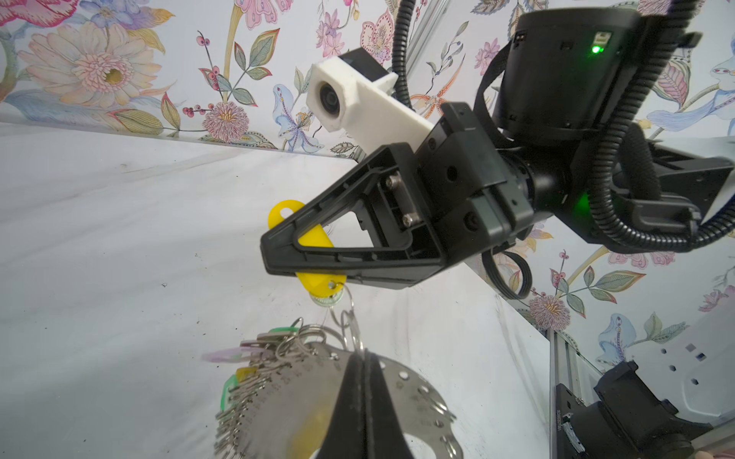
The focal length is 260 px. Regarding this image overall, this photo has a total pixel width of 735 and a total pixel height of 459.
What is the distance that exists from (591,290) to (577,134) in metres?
0.654

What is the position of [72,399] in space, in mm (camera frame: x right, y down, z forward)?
(-201, 114, 177)

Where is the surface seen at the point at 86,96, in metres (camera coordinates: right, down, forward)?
(-0.406, -0.173, 0.376)

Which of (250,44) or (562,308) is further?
(562,308)

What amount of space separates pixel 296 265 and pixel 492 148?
98mm

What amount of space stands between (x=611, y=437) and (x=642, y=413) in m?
0.057

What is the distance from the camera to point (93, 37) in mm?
346

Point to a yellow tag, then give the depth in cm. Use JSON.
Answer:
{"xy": [317, 283], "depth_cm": 11.5}

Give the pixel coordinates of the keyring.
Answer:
(286, 401)

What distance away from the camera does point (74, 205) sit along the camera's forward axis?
27.7cm

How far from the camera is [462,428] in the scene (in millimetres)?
314

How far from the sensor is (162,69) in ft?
1.361

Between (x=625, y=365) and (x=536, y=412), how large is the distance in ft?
0.455

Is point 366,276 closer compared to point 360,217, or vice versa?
point 366,276

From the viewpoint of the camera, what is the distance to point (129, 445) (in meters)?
0.175

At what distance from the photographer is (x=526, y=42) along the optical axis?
0.143 meters

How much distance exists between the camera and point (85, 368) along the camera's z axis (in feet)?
0.628

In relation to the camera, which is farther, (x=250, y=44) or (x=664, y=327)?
(x=664, y=327)

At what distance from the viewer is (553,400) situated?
44.5cm
